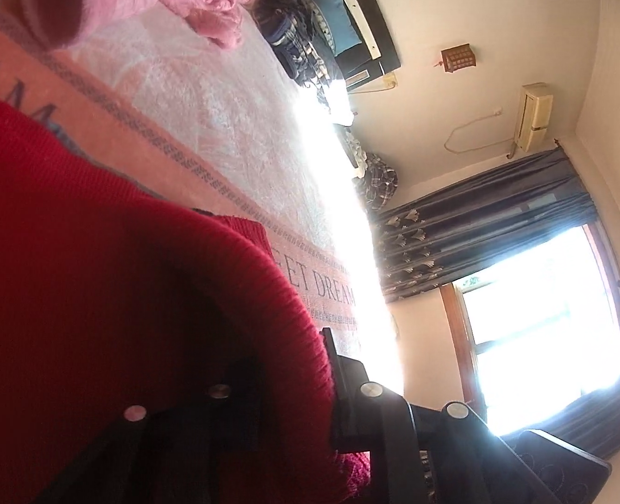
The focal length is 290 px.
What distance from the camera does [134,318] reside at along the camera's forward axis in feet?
0.41

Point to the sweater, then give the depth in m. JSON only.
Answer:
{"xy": [63, 272], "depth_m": 0.099}

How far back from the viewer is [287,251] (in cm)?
37.3

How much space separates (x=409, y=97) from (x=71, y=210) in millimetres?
2197

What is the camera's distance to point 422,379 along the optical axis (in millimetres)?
2263

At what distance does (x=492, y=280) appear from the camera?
7.515ft

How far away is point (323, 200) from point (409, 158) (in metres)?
2.15

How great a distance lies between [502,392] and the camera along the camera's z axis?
6.542 feet

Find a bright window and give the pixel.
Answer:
(541,328)

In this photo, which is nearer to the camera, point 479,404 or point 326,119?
point 326,119

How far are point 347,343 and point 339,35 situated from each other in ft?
4.74

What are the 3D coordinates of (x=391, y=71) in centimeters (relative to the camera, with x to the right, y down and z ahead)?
(54.2, -117.9, 153.1)

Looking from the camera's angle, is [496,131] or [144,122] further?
[496,131]

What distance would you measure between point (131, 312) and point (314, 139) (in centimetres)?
77.3

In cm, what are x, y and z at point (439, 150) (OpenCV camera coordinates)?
(121.8, -95.6, 235.6)

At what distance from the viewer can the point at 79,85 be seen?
12.7 cm

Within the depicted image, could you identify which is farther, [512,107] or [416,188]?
[416,188]

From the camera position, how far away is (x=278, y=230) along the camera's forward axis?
371 mm

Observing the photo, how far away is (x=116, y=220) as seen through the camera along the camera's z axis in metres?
0.14
